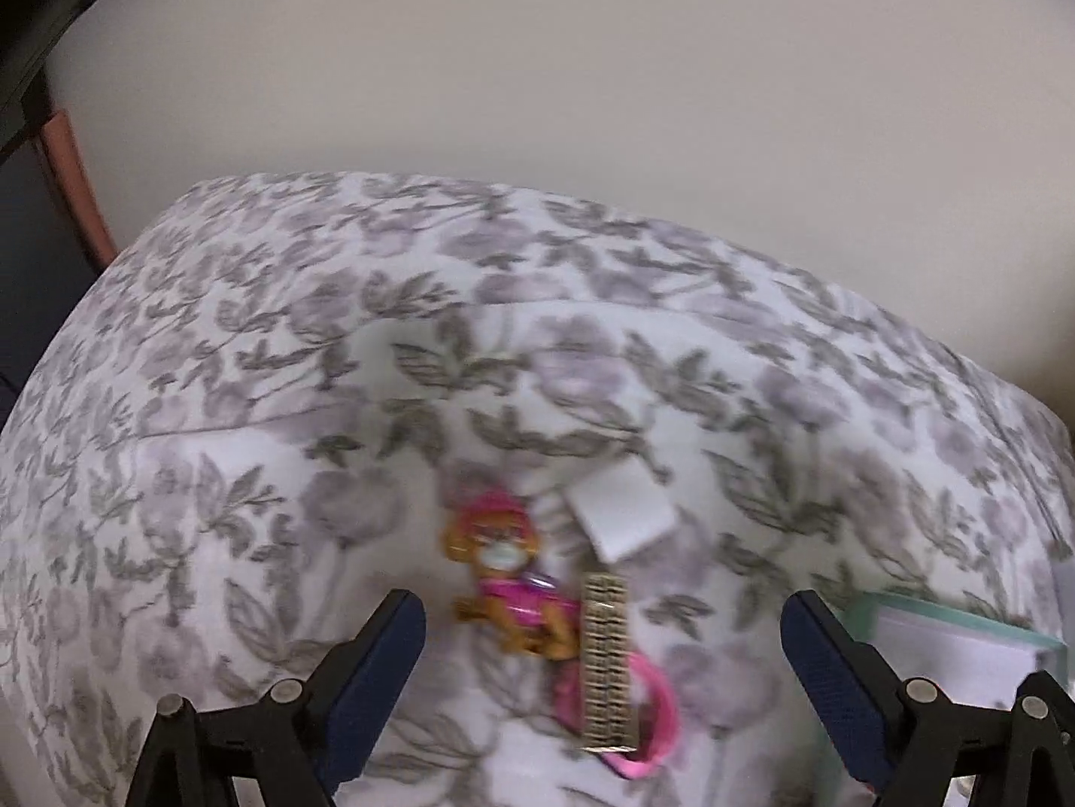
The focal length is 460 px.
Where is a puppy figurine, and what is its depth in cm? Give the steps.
Position in the image: (490, 535)
Endpoints: (461, 509), (543, 656)
Apparent size = √((543 - 461)² + (656 - 509)²) = 168 px
True size ≈ 7.5 cm
Depth = focal length · true size / apparent size = 460 · 7.5 / 168 = 20.5 cm
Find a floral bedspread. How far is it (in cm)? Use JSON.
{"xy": [244, 440], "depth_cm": 23.3}
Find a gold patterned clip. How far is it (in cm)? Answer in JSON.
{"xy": [608, 719], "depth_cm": 16.5}
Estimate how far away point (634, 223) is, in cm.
35.9
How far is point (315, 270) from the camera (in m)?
0.308
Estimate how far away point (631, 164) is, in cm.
34.4
